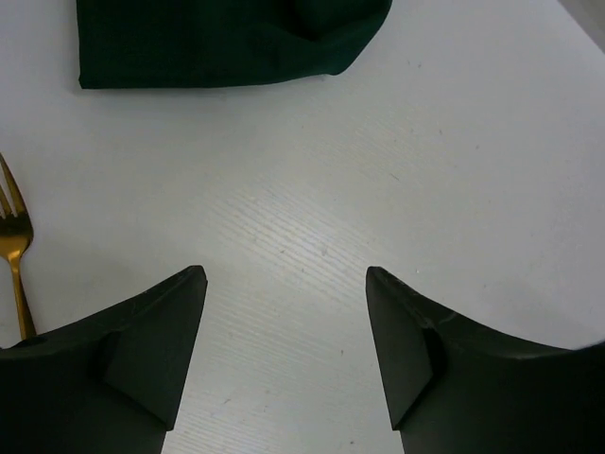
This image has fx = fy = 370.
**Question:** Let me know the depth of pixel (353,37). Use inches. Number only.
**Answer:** 10

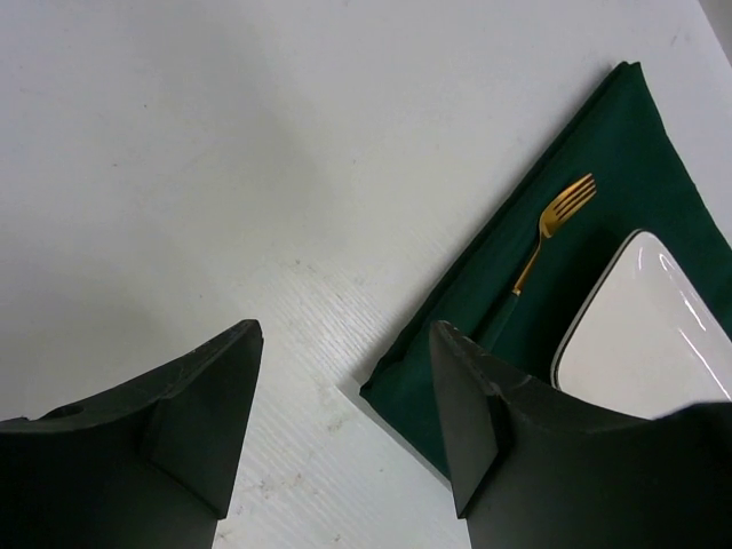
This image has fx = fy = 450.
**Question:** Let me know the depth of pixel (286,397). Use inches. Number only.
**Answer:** 9

